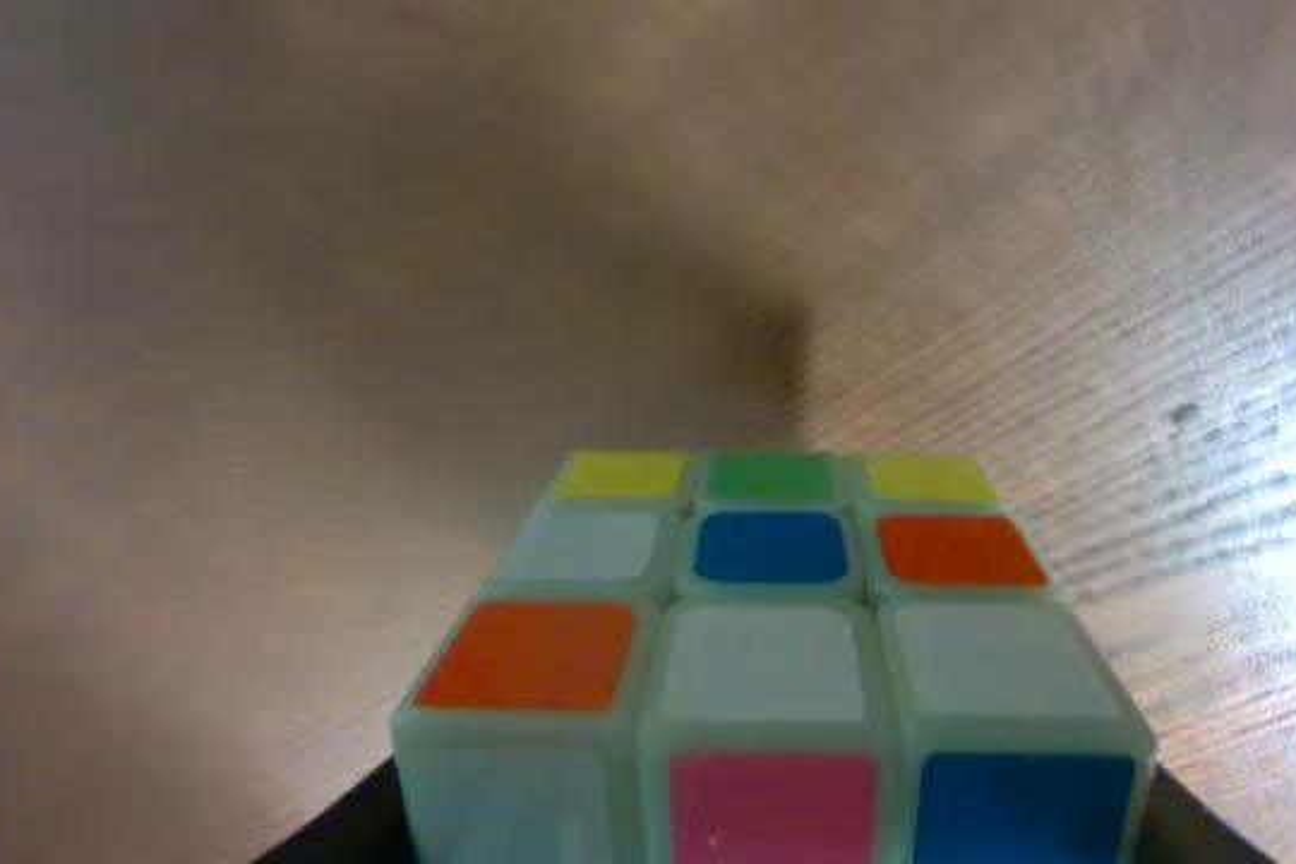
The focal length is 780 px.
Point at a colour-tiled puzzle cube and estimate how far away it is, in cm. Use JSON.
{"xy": [764, 670], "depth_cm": 6.6}
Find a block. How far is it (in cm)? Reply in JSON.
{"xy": [1026, 735], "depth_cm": 5.9}
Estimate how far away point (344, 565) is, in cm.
16.8
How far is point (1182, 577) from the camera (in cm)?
13.9
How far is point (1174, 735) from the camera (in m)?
0.151
